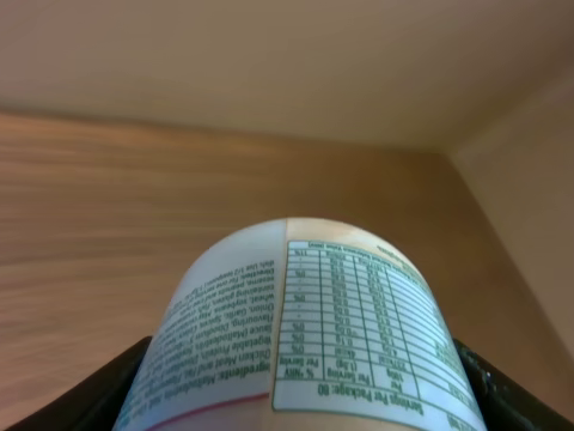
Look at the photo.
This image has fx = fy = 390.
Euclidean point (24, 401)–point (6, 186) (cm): 11.7
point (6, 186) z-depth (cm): 22.3
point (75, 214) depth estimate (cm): 23.8
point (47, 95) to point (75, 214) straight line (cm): 7.9
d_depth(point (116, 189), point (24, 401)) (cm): 8.3
